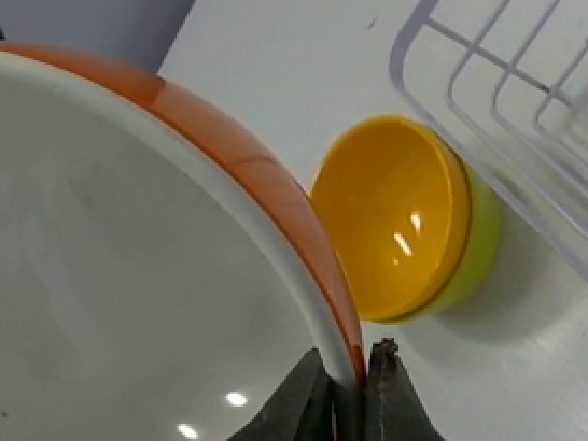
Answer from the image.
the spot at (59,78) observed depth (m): 0.120
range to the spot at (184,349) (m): 0.179
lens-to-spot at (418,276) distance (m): 0.471
